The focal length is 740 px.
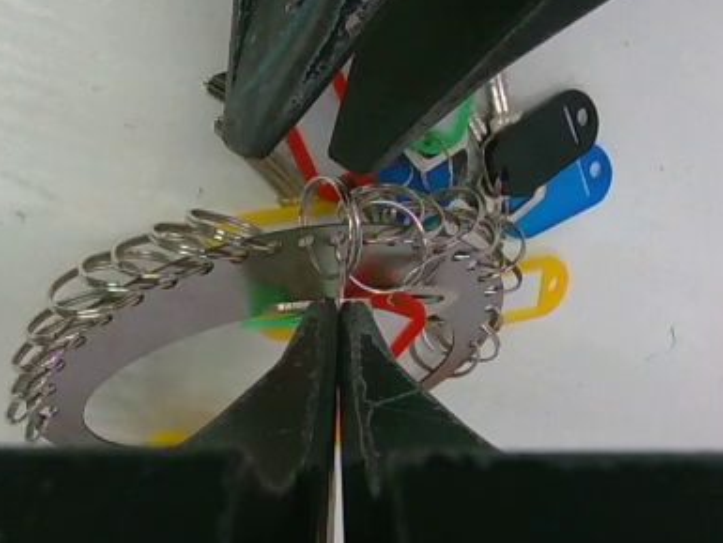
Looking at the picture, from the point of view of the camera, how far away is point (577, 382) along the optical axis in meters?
0.277

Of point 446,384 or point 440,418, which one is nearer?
point 440,418

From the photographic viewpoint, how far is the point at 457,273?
0.197 meters

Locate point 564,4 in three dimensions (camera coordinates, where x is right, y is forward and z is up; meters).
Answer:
(0.032, 0.115, 0.042)

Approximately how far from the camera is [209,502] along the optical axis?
33 mm

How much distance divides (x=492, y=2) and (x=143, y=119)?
0.101m

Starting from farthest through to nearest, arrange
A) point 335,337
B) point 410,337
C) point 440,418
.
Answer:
point 410,337
point 335,337
point 440,418

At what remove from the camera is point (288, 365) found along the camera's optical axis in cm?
10.7

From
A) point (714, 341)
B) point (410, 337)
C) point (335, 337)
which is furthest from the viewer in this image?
point (714, 341)

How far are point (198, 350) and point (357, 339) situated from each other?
0.101 meters

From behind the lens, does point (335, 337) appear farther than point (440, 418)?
Yes

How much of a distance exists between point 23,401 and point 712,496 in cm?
16.4

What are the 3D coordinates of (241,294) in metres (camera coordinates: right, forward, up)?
(-0.027, 0.164, -0.005)

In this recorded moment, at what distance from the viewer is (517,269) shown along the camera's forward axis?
0.798ft

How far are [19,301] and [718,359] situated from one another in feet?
0.881

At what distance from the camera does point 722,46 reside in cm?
26.1

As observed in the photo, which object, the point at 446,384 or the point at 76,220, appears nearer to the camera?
the point at 76,220

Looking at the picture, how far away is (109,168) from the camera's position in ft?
0.602

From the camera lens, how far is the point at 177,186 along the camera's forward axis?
0.192 m

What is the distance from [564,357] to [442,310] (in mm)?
88

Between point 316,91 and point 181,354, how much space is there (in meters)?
0.109

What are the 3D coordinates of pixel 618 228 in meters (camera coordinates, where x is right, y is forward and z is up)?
(0.092, 0.264, 0.016)

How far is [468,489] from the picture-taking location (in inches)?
1.31
